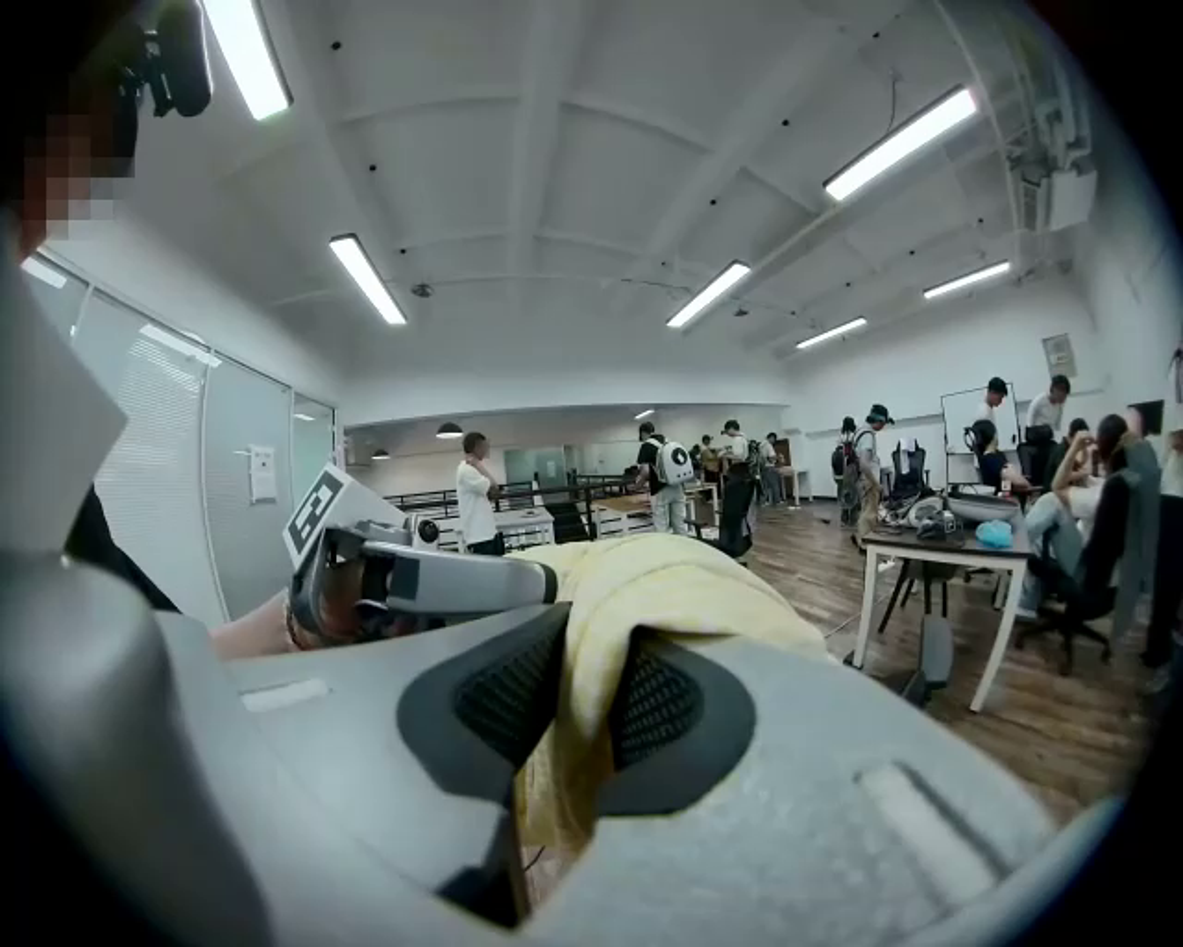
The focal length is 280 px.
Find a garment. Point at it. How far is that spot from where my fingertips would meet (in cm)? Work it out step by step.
Where the fingertips would meet: at (568, 597), depth ≈ 10.7 cm
Garment: at (477, 528), depth ≈ 207.1 cm
Forward = object depth - fingertip depth = 207.1 - 10.7 = 196.4 cm
Right of the fingertips ≈ -83.6 cm
Down from the fingertips ≈ 42.8 cm
Straight-line distance = √(forward² + right² + down²) = √(196.4² + (-83.6)² + 42.8²) = 217.7 cm
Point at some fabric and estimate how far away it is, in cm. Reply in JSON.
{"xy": [668, 504], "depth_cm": 272.4}
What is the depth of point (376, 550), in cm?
12.1
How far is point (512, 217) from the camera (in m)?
2.124
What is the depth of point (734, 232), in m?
2.342
